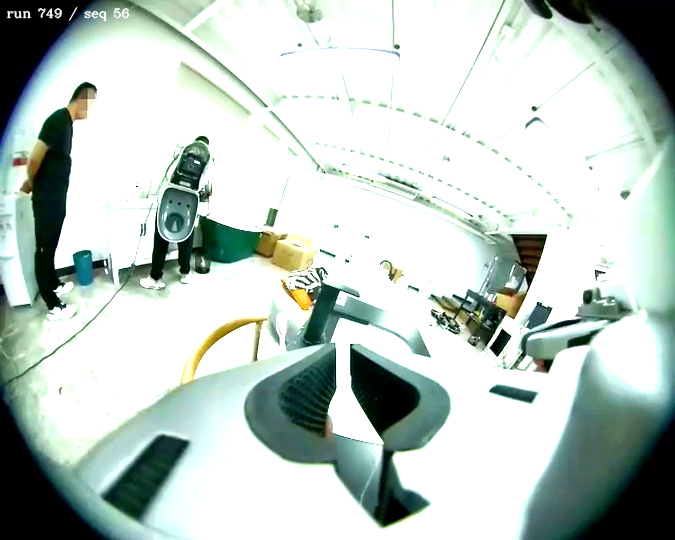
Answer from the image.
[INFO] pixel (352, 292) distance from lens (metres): 0.4
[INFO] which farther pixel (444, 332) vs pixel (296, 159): pixel (296, 159)
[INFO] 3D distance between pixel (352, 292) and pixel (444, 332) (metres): 3.1
